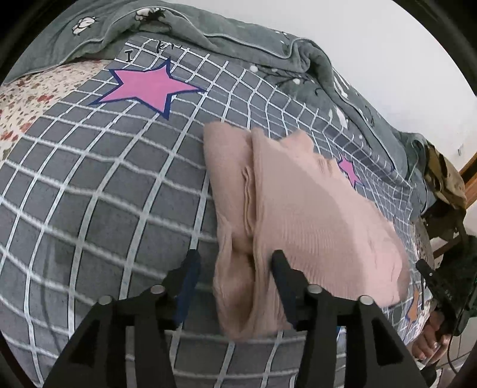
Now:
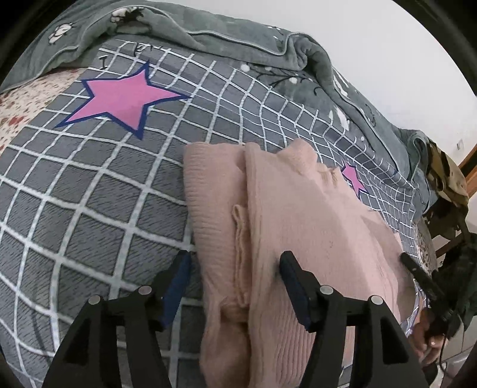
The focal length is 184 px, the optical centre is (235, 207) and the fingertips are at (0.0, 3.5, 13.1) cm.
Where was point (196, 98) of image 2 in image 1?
[211, 92]
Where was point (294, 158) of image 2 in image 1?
[293, 145]
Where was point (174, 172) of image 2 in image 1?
[196, 145]
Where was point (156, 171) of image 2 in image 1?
[181, 142]
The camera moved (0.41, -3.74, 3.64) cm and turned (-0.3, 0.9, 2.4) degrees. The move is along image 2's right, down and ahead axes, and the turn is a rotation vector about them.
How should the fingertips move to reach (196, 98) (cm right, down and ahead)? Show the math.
Same point in image 1: (211, 92)
Lens distortion: too large to triangulate
Estimated depth: about 24.0 cm
Right of the camera: about -5.9 cm
Down from the camera: about -16.7 cm
From the fingertips = (right, down, depth) - fingertips = (-5.9, -16.7, 24.0) - (0.0, 3.5, 13.1) = (-5.9, -20.2, 10.9) cm
Between the fingers? no
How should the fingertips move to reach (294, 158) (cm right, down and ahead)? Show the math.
Same point in image 1: (293, 145)
Lens distortion: too large to triangulate
Estimated depth: about 22.7 cm
Right of the camera: about 7.7 cm
Down from the camera: about -6.5 cm
From the fingertips = (right, down, depth) - fingertips = (7.7, -6.5, 22.7) - (0.0, 3.5, 13.1) = (7.7, -10.0, 9.6) cm
Between the fingers? no
